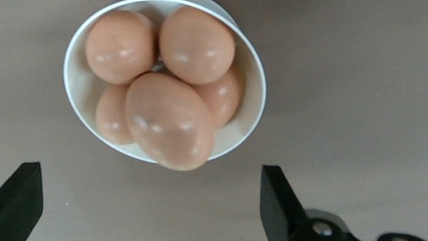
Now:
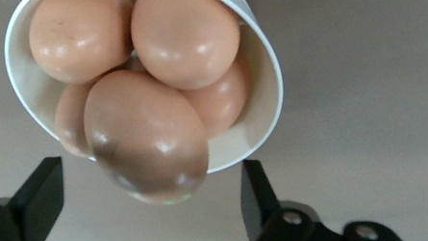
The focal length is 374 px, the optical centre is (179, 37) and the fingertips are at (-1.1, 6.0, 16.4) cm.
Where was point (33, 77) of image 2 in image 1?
[81, 83]
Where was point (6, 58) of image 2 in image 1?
[65, 67]
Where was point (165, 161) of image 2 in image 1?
[184, 135]
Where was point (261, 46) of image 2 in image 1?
[249, 56]
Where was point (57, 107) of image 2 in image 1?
[97, 107]
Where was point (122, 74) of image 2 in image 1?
[152, 75]
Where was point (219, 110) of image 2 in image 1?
[221, 104]
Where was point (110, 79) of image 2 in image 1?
[143, 78]
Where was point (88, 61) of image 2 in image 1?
[129, 66]
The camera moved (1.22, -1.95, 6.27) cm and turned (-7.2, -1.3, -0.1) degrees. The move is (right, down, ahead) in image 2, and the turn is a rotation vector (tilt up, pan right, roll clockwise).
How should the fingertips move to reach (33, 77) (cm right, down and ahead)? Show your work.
Same point in image 1: (81, 83)
Lens distortion: small
With the camera's turn undone = (81, 83) rotated by (7.2, 1.3, 0.1) degrees = (91, 35)
Parallax in x = 91 − 33 = 58 px
Pixels from centre = 91 − 179 = -88 px
Depth = (focal length × move right − pixels from centre × move ahead) ÷ parallax = (374 × 1.22 − (-88) × 6.27) ÷ 58 = (456.28 − (-551.76)) ÷ 58 = 1008.04 ÷ 58 = 17.4 cm
Right of the camera = (x − centre x) × depth ÷ focal length = (33 − 179) × 17.4 ÷ 374 = -6.8 cm
Down from the camera = (y − centre y) × depth ÷ focal length = (77 − 37) × 17.4 ÷ 374 = 1.9 cm
From the fingertips = (right, down, depth) − fingertips = (-6.8, 1.9, 17.4) − (-1.1, 6.0, 16.4) = (-5.7, -4.1, 1.0) cm
Between the fingers? no
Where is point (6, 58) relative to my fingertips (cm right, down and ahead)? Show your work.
Same point in image 1: (65, 67)
Lens distortion: small
With the camera's turn undone = (65, 67) rotated by (7.2, 1.3, 0.1) degrees = (74, 20)
Parallax in x = 74 − 6 = 68 px
Pixels from centre = 74 − 179 = -105 px
Depth = (focal length × move right − pixels from centre × move ahead) ÷ parallax = (374 × 1.22 − (-105) × 6.27) ÷ 68 = (456.28 − (-658.35)) ÷ 68 = 1114.63 ÷ 68 = 16.4 cm
Right of the camera = (x − centre x) × depth ÷ focal length = (6 − 179) × 16.4 ÷ 374 = -7.6 cm
Down from the camera = (y − centre y) × depth ÷ focal length = (58 − 37) × 16.4 ÷ 374 = 0.9 cm
From the fingertips = (right, down, depth) − fingertips = (-7.6, 0.9, 16.4) − (-1.1, 6.0, 16.4) = (-6.5, -5.1, 0.0) cm
Between the fingers? no
